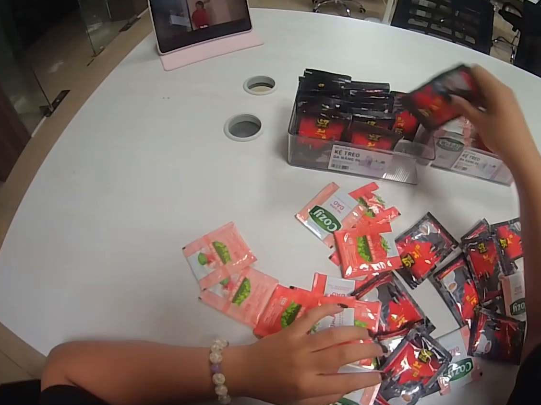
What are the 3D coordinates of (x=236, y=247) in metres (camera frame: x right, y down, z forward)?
(-0.042, 0.055, 0.359)

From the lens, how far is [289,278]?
0.34 meters

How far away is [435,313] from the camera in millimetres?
303

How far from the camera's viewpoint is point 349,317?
0.966 ft

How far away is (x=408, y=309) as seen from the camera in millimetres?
308

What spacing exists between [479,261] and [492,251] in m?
0.03

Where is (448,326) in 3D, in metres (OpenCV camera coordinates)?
(0.215, 0.158, 0.292)

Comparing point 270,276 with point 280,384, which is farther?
point 270,276

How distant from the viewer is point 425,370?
25.7 centimetres

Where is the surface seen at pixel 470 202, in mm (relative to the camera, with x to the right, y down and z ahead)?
(313, 2, 386)

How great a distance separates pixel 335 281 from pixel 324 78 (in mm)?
280

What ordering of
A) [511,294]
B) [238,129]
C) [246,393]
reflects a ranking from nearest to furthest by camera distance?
1. [246,393]
2. [511,294]
3. [238,129]

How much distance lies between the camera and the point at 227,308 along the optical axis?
32.2 cm

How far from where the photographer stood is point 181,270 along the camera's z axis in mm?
347

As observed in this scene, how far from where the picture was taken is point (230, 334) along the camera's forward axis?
305mm

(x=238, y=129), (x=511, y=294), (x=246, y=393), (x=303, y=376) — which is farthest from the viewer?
(x=238, y=129)

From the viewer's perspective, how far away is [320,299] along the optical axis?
0.32 m

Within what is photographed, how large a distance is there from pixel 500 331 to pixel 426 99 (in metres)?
0.32

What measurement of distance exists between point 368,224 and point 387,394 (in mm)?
217

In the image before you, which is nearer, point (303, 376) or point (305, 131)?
point (303, 376)

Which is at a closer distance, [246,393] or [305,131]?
[246,393]

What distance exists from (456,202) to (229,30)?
639 millimetres

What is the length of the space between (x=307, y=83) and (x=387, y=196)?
20.0 centimetres
